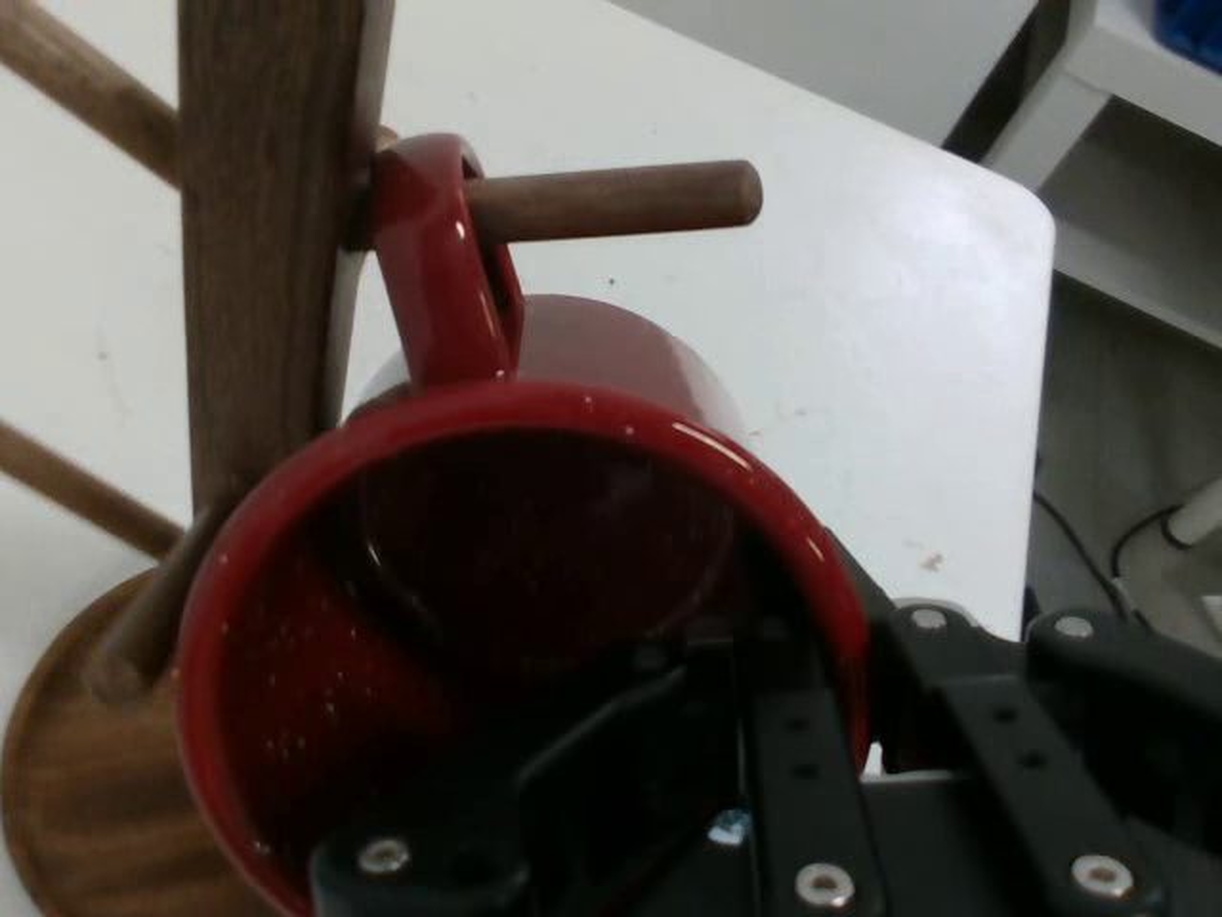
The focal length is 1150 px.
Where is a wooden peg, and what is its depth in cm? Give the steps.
Pixel: (606, 197)
Edges: (472, 213), (761, 191)
Size in the image = sqrt((761 - 472)^2 + (213 - 191)^2) = 290 px
Physical size: about 4.0 cm
Distance from the camera = focal length * physical size / size in the image = 1150 * 4.0 / 290 = 15.9 cm
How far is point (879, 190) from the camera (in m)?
0.624
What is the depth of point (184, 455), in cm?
41.9
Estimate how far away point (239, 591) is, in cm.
14.7
